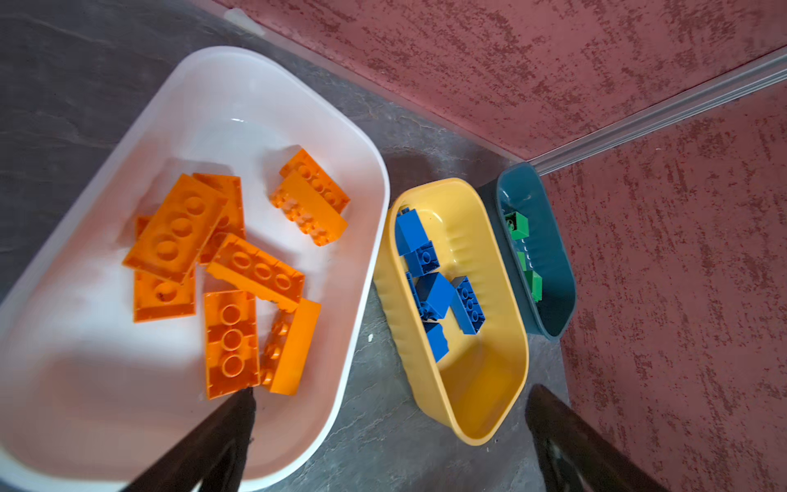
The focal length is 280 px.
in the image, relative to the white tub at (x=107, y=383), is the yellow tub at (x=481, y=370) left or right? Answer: right
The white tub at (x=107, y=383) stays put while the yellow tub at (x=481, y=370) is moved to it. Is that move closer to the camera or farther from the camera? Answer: closer
